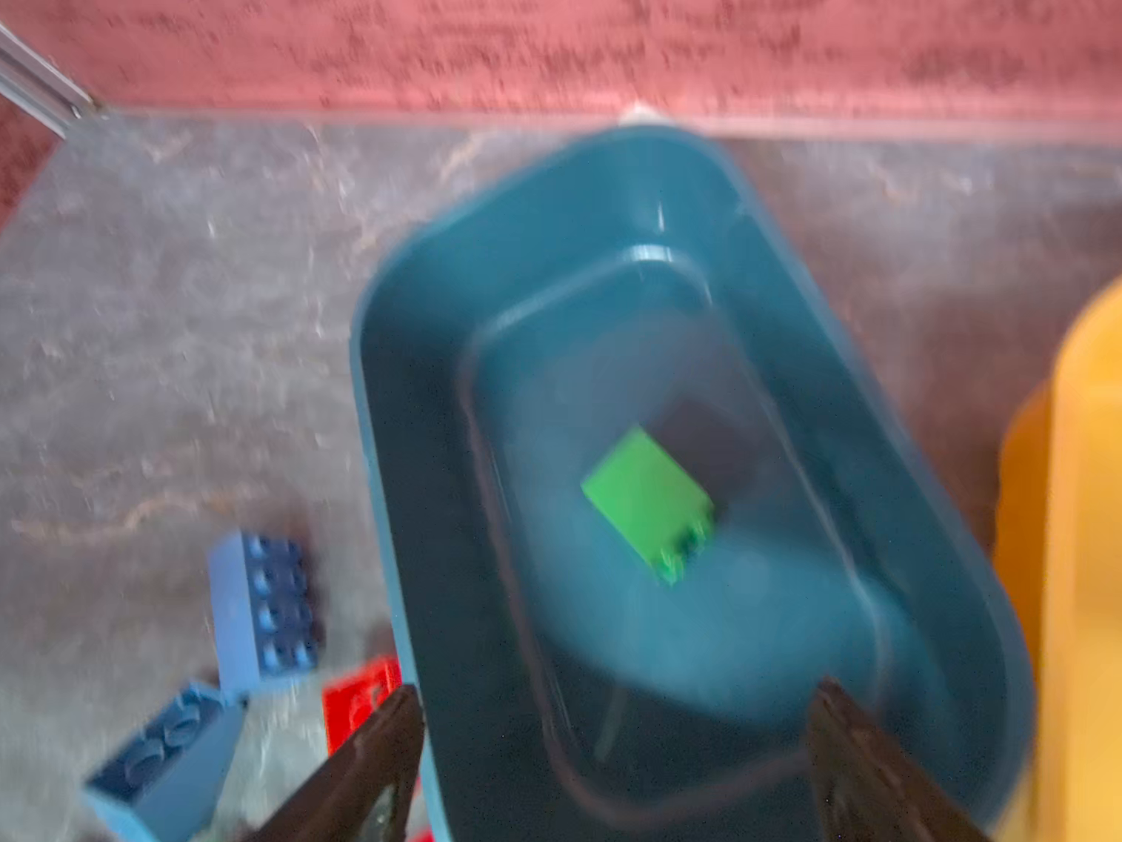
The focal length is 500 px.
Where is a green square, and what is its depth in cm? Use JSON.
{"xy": [642, 489], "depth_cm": 18.6}
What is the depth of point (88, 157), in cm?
42.6
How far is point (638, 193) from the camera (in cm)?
22.0
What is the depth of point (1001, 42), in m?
0.225
